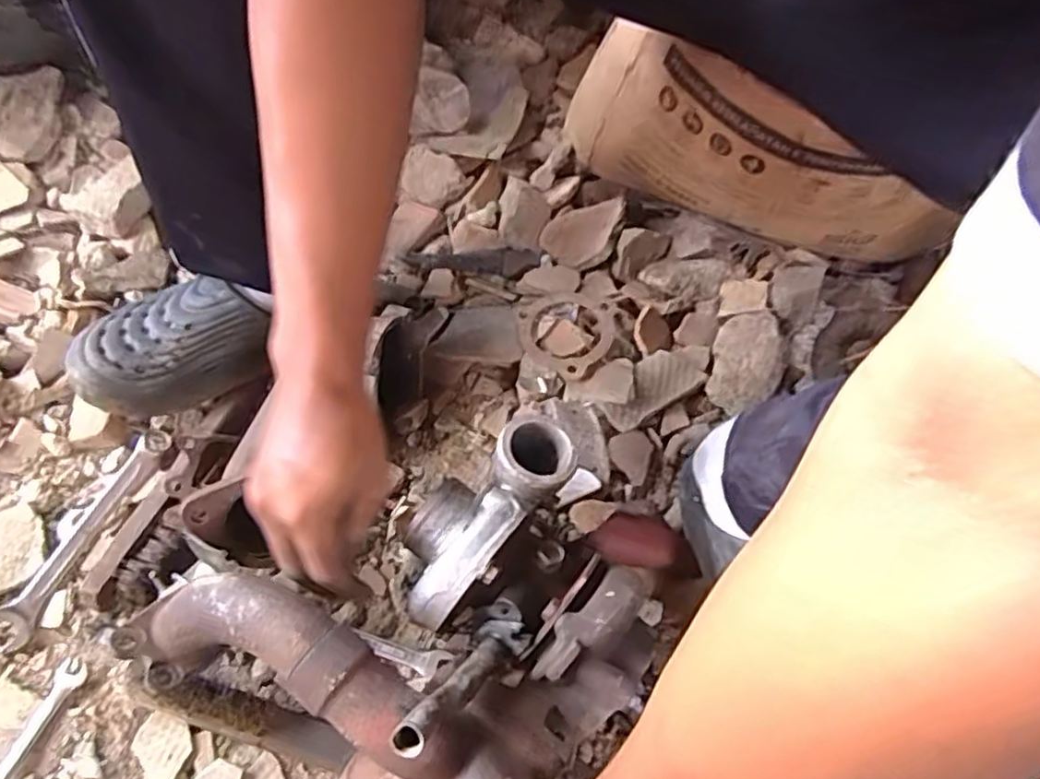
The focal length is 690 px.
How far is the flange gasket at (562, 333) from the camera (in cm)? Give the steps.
Endpoints: (520, 338), (617, 338)
Real span ≈ 8.7 cm
Span in pixels = 617 - 520 = 97 px
Distance = focal length · real span / span in pixels = 690 · 8.7 / 97 = 61.9 cm
